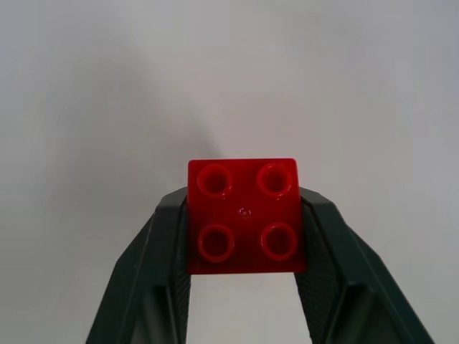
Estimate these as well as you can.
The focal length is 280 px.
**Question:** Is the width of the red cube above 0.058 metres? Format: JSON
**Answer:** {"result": false}

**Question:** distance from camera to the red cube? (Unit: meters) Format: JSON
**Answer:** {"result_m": 0.076}

